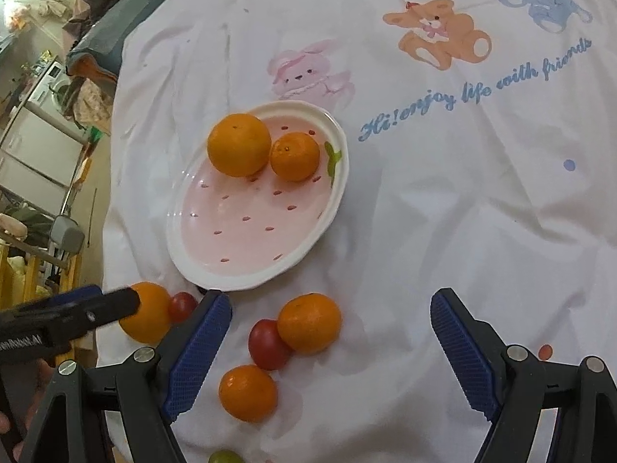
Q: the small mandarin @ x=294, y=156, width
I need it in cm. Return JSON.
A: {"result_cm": 4.6}
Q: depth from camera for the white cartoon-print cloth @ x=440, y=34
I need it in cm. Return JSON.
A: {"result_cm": 26.8}
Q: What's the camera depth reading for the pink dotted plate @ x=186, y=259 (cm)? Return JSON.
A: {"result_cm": 25.4}
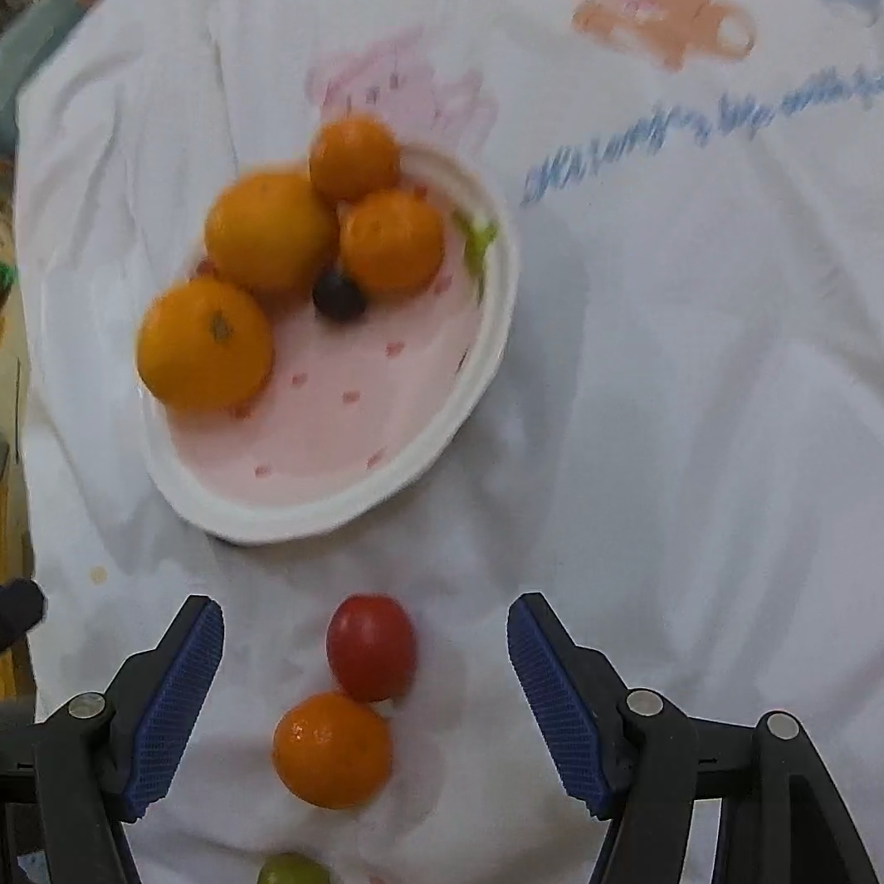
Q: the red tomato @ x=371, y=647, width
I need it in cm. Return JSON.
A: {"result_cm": 3.2}
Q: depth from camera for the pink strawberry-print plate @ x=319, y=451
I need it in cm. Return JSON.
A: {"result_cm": 21.5}
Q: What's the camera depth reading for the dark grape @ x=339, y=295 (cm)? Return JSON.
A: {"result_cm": 20.9}
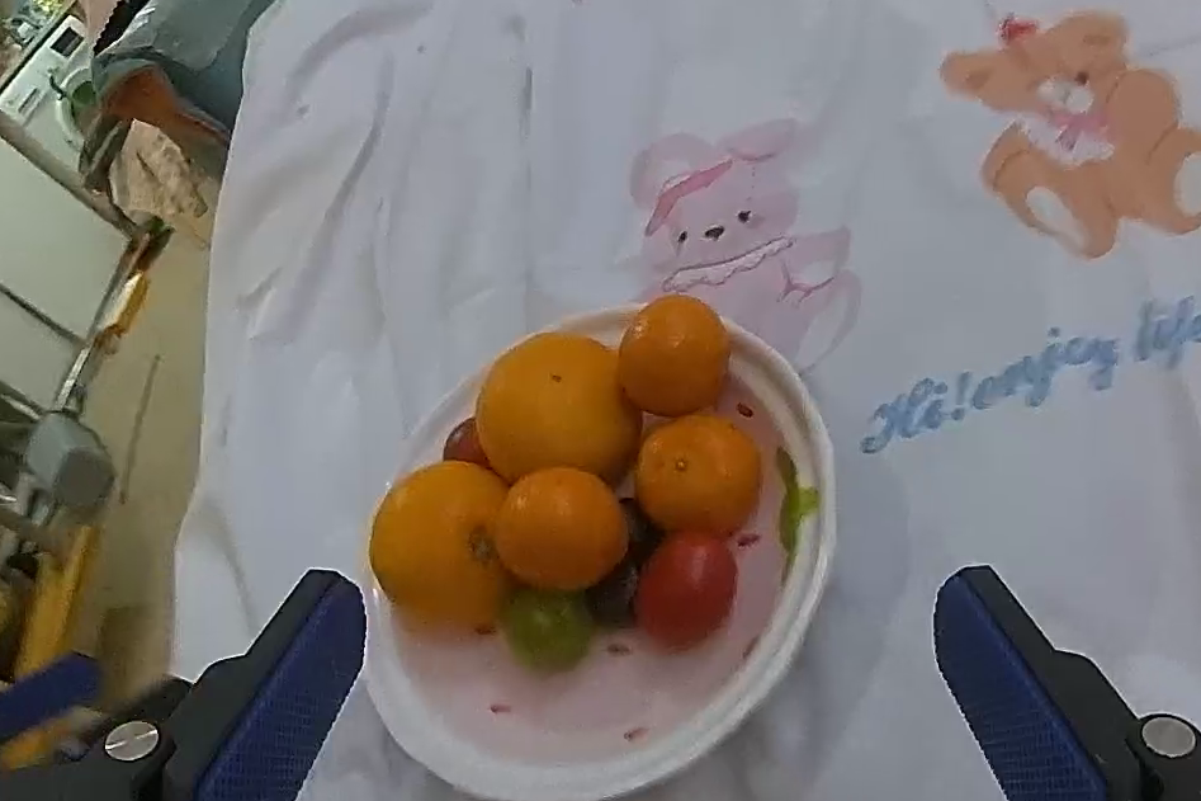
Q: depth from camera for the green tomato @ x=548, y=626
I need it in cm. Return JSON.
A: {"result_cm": 25.8}
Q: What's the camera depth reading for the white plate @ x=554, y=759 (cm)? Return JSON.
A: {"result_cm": 23.5}
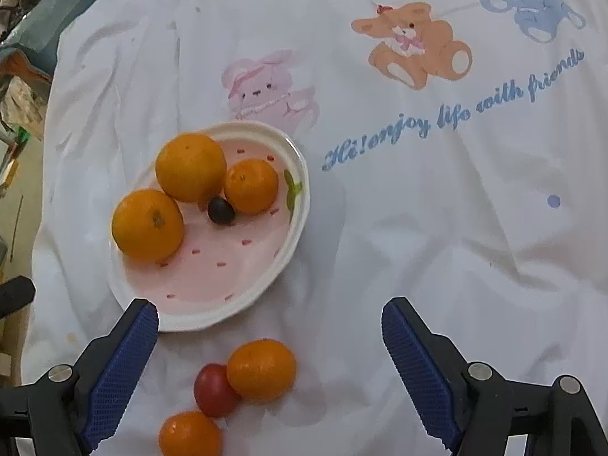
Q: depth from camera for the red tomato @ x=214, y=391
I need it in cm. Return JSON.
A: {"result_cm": 20.3}
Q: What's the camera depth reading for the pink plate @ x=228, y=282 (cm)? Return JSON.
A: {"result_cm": 26.2}
